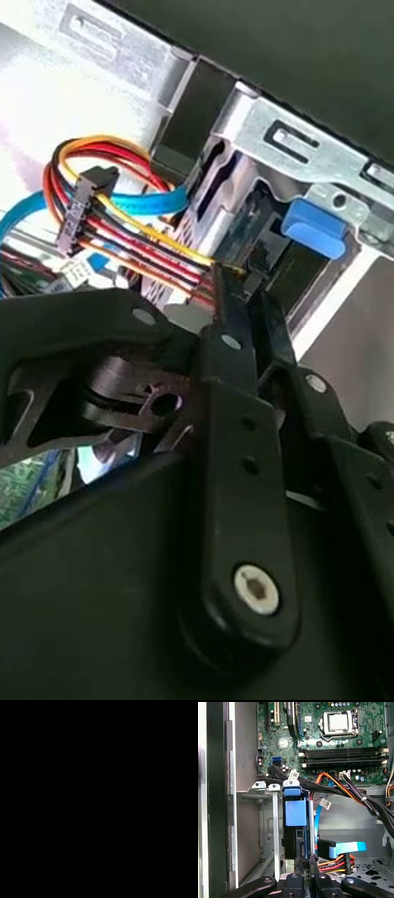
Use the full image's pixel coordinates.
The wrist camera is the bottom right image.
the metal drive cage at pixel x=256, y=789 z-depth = 7.2 in
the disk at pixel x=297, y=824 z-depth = 6.5 in
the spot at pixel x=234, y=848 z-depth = 6.3 in
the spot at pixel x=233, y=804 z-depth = 6.4 in
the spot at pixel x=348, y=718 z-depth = 11.9 in
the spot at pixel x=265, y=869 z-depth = 9.6 in
